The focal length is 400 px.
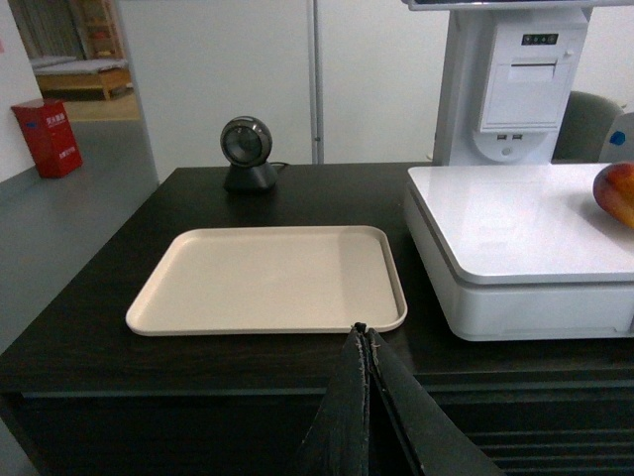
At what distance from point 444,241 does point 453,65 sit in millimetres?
353

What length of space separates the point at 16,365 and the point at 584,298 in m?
0.54

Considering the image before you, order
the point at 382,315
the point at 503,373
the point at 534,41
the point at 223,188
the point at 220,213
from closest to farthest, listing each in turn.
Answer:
1. the point at 503,373
2. the point at 382,315
3. the point at 534,41
4. the point at 220,213
5. the point at 223,188

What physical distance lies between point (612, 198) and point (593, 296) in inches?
4.90

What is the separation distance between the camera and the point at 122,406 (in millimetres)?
380

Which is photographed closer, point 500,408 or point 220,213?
point 500,408

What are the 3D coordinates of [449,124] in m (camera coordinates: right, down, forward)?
(0.199, -0.198, 0.647)

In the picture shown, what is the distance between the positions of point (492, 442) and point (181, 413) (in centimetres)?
30.7

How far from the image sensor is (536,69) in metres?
0.55

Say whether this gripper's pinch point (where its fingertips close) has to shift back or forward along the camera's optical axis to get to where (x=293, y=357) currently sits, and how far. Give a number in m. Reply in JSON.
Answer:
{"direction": "forward", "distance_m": 0.288}

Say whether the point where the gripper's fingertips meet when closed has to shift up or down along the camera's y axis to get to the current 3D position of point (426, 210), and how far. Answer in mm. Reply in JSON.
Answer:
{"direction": "up", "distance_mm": 65}

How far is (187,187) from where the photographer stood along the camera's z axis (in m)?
0.77

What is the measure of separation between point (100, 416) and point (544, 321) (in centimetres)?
43.2

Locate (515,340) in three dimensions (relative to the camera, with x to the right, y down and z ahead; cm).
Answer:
(18.7, 9.4, 39.3)

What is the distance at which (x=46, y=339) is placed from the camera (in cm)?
41.6

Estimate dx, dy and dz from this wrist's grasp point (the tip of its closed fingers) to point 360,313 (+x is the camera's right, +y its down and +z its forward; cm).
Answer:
(2.8, 5.1, 33.3)

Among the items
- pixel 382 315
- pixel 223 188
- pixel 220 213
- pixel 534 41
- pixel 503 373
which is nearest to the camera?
pixel 503 373

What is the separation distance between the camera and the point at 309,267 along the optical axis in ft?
1.70

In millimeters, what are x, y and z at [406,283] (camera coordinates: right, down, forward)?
(97, 45, 482)

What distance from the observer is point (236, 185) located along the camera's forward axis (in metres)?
0.73

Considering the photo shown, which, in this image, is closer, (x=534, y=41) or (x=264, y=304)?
(x=264, y=304)

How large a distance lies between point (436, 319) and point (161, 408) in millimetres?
288

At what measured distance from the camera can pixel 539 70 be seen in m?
0.55

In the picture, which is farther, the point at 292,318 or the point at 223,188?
the point at 223,188

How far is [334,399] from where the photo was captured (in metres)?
0.07

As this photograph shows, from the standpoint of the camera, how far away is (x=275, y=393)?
0.37m

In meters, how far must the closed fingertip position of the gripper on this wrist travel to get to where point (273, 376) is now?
0.29
